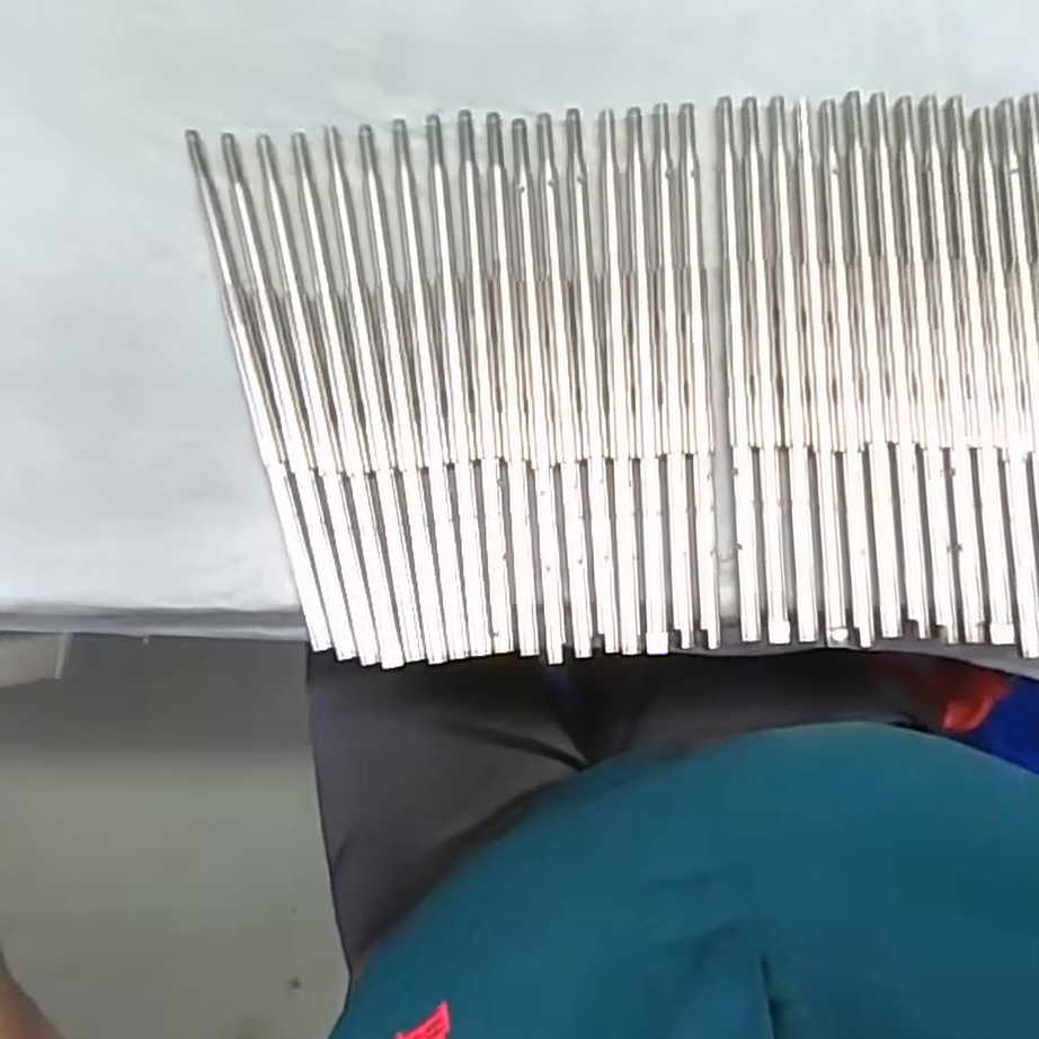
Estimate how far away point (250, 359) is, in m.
0.330
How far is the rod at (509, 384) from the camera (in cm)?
32.9
